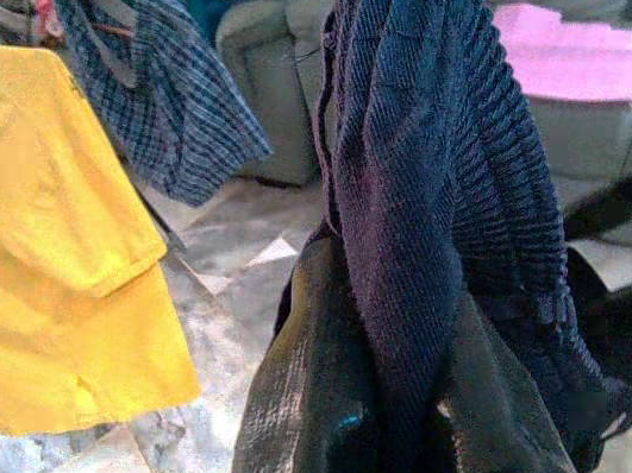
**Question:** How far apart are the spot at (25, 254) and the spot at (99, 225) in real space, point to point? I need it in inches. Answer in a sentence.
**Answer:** The Euclidean distance from the spot at (25, 254) to the spot at (99, 225) measures 3.6 inches.

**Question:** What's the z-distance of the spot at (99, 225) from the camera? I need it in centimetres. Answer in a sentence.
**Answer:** The distance from the camera to the spot at (99, 225) is 61.1 centimetres.

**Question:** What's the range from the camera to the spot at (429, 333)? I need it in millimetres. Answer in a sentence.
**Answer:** Measured from the camera, the spot at (429, 333) is 59 millimetres away.

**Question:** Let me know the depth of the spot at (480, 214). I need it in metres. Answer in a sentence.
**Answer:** The spot at (480, 214) sits 0.113 metres from the camera.

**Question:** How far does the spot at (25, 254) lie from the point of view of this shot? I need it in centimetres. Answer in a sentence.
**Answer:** The distance from the camera to the spot at (25, 254) is 59.9 centimetres.

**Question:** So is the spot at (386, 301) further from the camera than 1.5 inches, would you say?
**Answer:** yes

